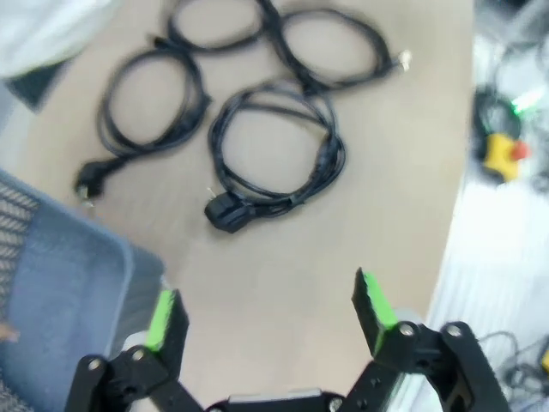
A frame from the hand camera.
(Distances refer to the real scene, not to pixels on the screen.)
### How far do you reckon the spot at 110,107 is from the spot at 429,129?
roughly 433 millimetres

### Quick one: depth of the spot at 138,191?
roughly 340 millimetres

### the spot at 130,28 further than 280 millimetres from cam
Reply YES or NO.
YES

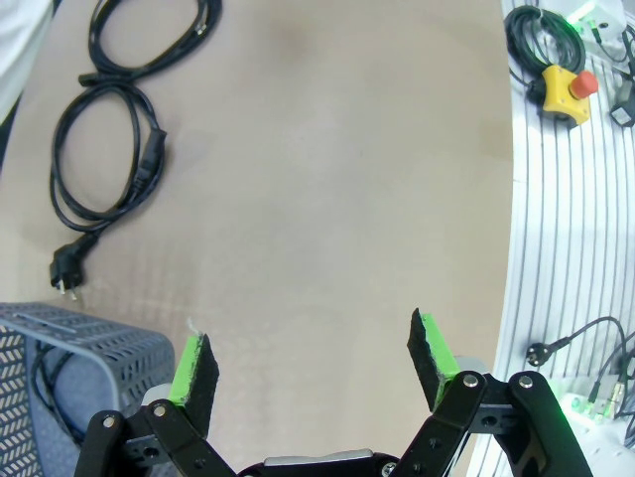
### How far do you reckon the spot at 480,171 is from the spot at 301,44?
roughly 222 millimetres

### Quick one: depth of the spot at 185,379?
roughly 106 millimetres

### the spot at 480,171 further than 490 millimetres from cam
Reply YES or NO.
NO

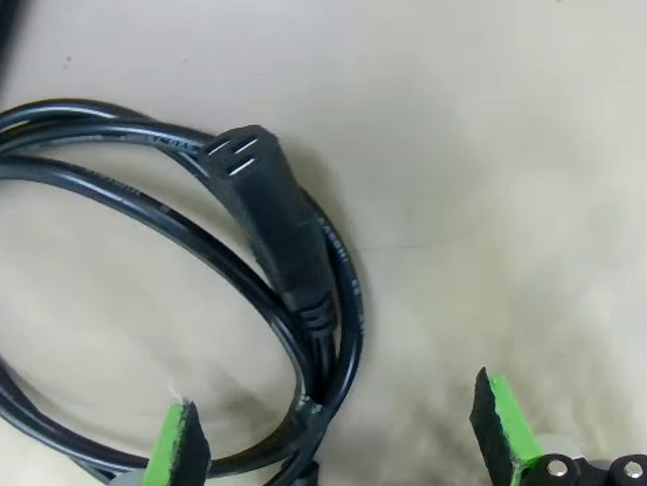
### How far do you reckon the spot at 25,3 is from the spot at 169,433?
roughly 130 millimetres

### Quick one: depth of the spot at 169,433?
roughly 116 millimetres

### the spot at 3,183 further than 70 millimetres from cam
Reply YES or NO.
YES

